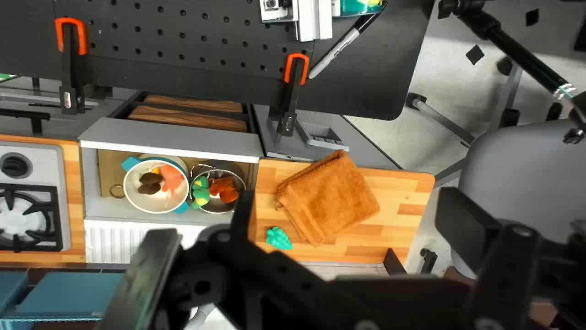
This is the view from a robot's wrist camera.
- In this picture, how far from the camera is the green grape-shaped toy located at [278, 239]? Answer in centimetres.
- 70.1 cm.
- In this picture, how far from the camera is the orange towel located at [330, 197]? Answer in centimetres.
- 69.1 cm.
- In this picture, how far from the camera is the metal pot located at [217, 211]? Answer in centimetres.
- 74.7 cm.
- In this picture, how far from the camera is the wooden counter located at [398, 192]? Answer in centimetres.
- 73.6 cm.
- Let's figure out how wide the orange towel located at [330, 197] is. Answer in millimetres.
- 178 mm.
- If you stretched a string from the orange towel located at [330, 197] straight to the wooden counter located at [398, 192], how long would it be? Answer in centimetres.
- 16.0 cm.
